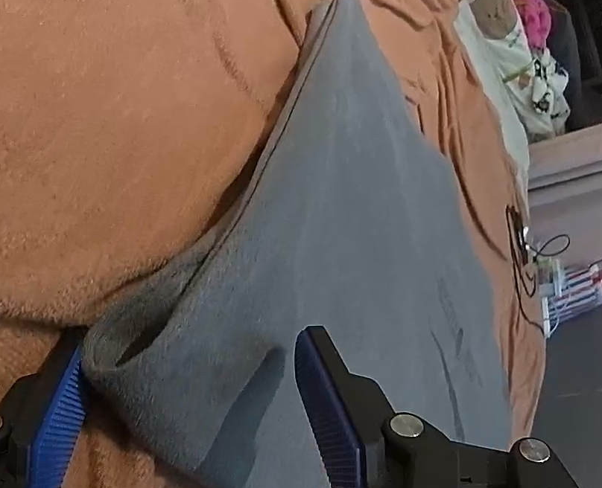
(1) which one closer to camera, the surface at [305, 4] or the surface at [68, 80]? Answer in JSON.
Solution: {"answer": "surface at [68, 80]"}
(2) Distance between the surface at [150, 255] and the surface at [547, 227] please
[m] Answer in JSON.
Solution: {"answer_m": 2.013}
(3) The surface at [522, 303]: how much farther than the surface at [130, 270]? [m] Answer in JSON.
Solution: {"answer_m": 0.666}
(4) Could you work out the distance between the surface at [522, 303] and the surface at [130, 270]? [m] Answer in JSON.
Solution: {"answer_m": 0.819}
(5) I'd like to know which is nearer the camera: the surface at [547, 227] or the surface at [150, 255]. Answer in JSON.
Solution: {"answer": "surface at [150, 255]"}
(6) Distance between the surface at [68, 80] and the surface at [560, 367] please
[m] Answer in JSON.
Solution: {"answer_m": 2.111}
(7) What distance is the surface at [560, 367] from the camera at? [m] Answer in JSON.
Solution: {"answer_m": 1.722}
